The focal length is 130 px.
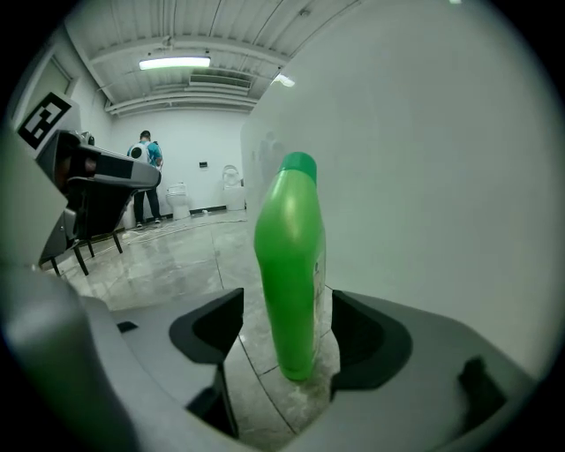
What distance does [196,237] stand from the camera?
29.42 inches

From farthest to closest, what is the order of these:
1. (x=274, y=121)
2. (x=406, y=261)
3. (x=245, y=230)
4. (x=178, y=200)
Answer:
(x=178, y=200) → (x=245, y=230) → (x=274, y=121) → (x=406, y=261)

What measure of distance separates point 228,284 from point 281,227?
29.9 centimetres

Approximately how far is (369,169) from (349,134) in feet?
0.209

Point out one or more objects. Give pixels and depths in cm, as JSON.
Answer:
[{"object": "bottle", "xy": [290, 266], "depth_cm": 8.9}]

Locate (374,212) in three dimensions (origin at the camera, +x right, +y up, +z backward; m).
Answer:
(0.125, 0.017, -0.164)

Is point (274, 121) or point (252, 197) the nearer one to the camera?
point (274, 121)

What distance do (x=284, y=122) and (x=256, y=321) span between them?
0.439 meters

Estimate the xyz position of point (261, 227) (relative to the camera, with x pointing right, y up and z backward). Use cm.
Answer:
(-1.6, -0.2, -9.4)

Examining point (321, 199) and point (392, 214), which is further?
point (321, 199)

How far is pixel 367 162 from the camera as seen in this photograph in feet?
0.517

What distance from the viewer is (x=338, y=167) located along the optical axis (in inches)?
7.84

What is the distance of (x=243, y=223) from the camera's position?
3.479ft

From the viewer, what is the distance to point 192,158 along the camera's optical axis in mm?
2461

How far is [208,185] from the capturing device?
276.8cm

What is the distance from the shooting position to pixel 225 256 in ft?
1.555

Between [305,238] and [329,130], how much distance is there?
21.0cm

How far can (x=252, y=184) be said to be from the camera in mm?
541
